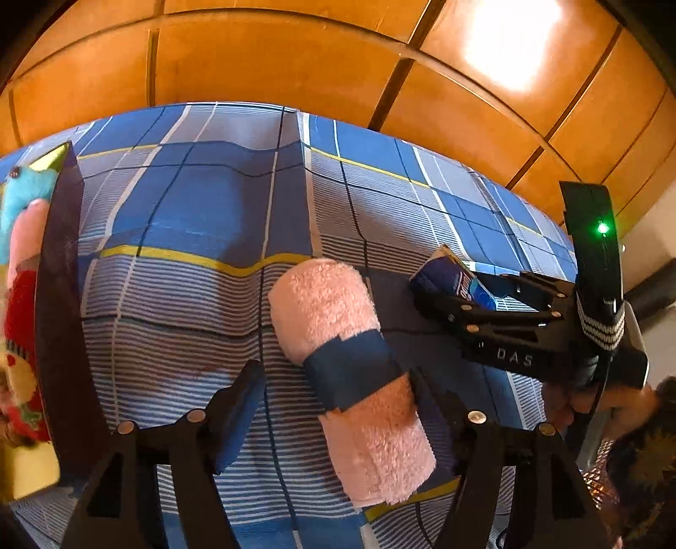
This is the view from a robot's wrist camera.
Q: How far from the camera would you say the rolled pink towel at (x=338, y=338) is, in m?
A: 0.119 meters
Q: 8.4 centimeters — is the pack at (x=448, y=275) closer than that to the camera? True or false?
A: False
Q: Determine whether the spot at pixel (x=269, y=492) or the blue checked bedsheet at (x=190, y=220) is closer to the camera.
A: The spot at pixel (x=269, y=492)
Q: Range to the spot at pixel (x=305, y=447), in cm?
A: 11.6 centimeters
